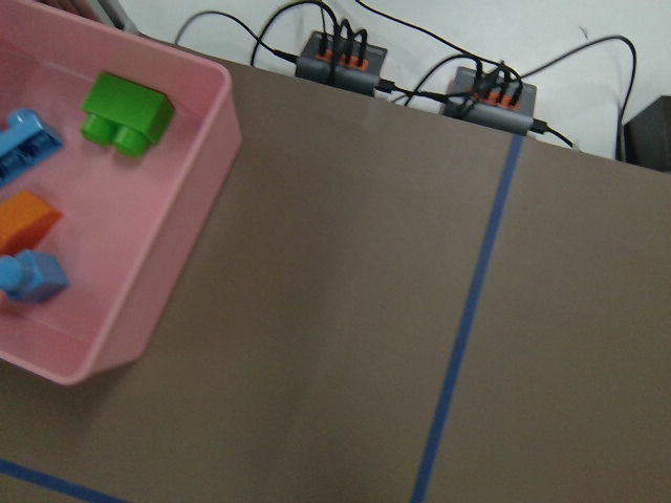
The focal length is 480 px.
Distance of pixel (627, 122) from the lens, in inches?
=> 21.8 in
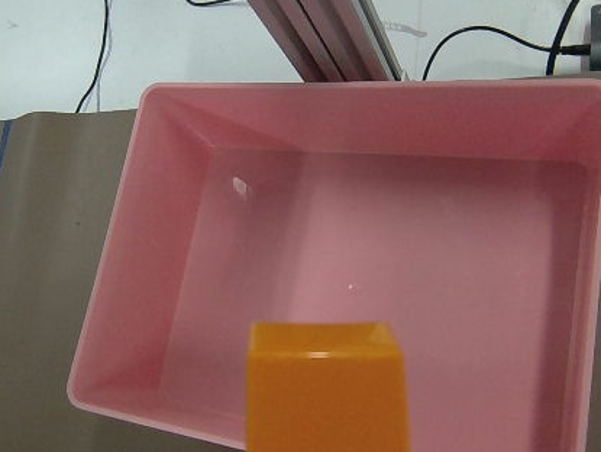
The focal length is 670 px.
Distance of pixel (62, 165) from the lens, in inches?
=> 25.8 in
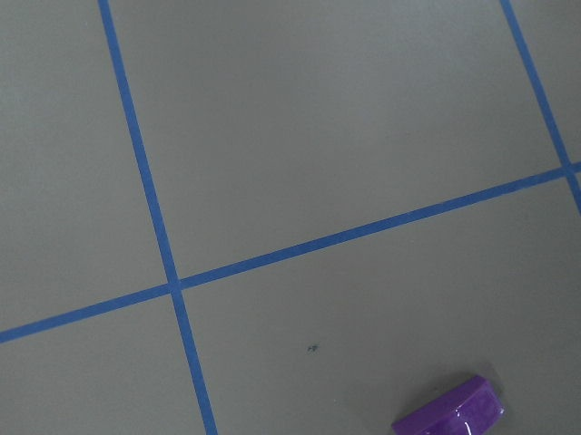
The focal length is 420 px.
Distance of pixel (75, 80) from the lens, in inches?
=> 16.4 in
